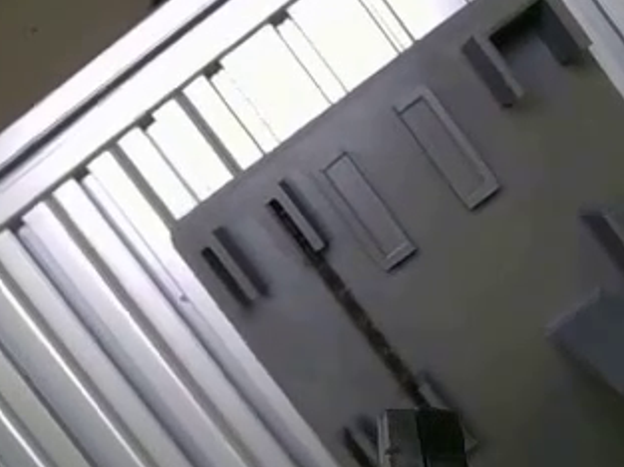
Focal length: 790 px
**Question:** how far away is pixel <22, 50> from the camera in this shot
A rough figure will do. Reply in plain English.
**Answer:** Pixel <22, 50> is at a depth of 1.15 meters.

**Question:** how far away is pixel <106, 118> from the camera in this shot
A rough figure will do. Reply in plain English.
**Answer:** Pixel <106, 118> is at a depth of 0.38 meters.

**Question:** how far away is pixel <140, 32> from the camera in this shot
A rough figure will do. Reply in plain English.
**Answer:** Pixel <140, 32> is at a depth of 0.37 meters.

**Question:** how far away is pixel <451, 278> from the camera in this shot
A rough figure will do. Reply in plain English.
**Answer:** Pixel <451, 278> is at a depth of 0.36 meters.

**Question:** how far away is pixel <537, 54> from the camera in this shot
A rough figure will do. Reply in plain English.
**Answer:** Pixel <537, 54> is at a depth of 0.35 meters.

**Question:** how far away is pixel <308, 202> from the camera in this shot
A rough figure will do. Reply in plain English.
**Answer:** Pixel <308, 202> is at a depth of 0.36 meters.

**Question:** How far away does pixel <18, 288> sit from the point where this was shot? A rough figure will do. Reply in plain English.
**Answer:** Pixel <18, 288> is at a depth of 0.39 meters.

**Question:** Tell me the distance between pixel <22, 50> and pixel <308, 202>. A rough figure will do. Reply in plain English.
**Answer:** Going straight from pixel <22, 50> to pixel <308, 202> covers 0.92 meters.

